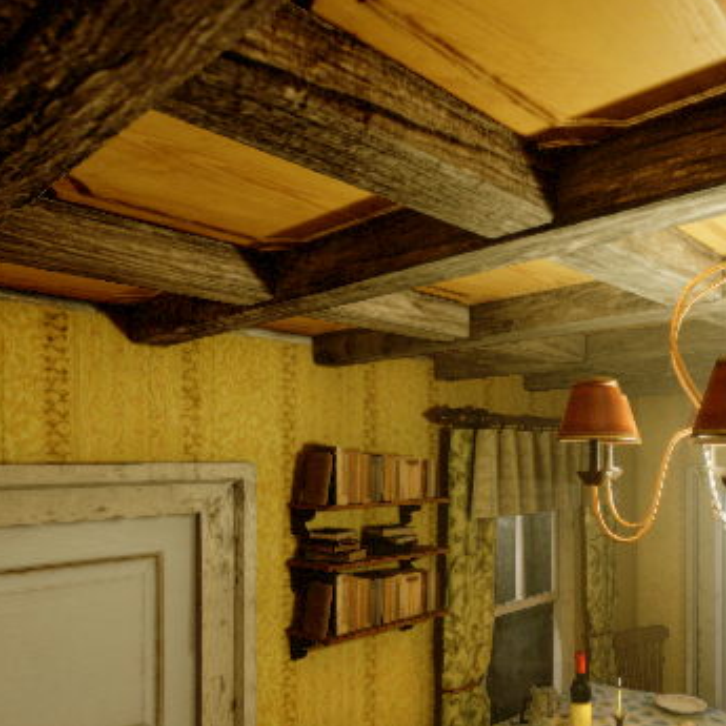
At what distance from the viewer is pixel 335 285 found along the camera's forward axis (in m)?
1.69

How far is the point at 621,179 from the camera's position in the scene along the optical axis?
1.16 m

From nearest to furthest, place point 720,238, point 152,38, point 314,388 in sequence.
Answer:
point 152,38 → point 720,238 → point 314,388

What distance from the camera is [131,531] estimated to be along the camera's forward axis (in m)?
2.47

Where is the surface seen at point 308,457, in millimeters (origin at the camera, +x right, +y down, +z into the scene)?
(-231, 425, 2880)

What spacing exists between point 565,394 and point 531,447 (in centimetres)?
86

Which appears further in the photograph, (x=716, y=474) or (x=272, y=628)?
(x=272, y=628)

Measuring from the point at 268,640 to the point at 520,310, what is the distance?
1.71m

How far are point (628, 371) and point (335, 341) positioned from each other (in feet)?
4.97

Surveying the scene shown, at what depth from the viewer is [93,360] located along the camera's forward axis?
7.91ft

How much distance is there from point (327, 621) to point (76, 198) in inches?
75.2

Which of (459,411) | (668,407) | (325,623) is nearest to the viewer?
(325,623)

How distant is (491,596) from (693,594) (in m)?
2.18

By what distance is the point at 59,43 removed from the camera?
73cm

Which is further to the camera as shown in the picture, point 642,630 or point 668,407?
point 668,407

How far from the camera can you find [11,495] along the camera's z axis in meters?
2.17

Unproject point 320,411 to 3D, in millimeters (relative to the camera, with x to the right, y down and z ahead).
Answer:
(-186, 242, 3078)

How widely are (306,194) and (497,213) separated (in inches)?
16.9

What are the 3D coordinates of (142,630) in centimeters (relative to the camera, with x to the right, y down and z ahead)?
(-82, 101, 244)

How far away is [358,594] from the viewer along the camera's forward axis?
2.80m

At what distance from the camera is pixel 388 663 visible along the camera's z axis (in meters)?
3.19

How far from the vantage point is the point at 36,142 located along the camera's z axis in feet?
3.11

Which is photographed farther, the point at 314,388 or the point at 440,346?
the point at 314,388
